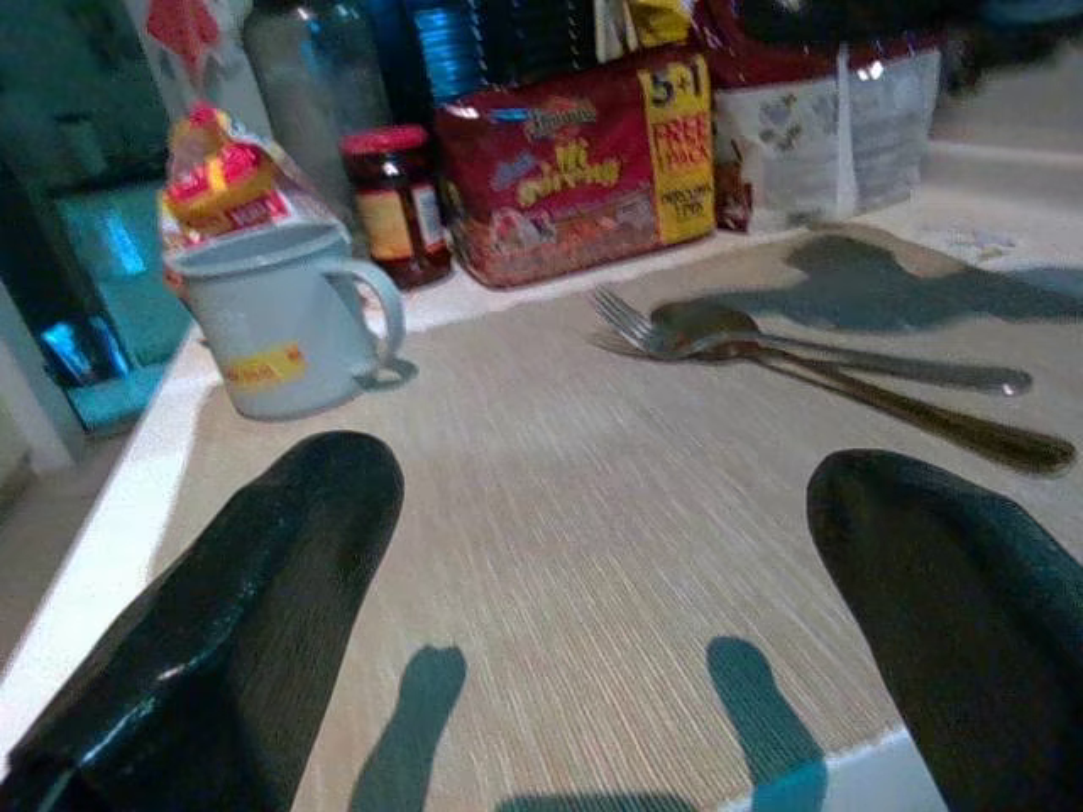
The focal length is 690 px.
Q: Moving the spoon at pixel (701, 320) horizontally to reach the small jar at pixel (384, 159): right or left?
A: Left.
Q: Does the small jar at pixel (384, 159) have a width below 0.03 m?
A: No.
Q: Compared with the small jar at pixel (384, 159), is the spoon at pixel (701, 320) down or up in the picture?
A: Down.
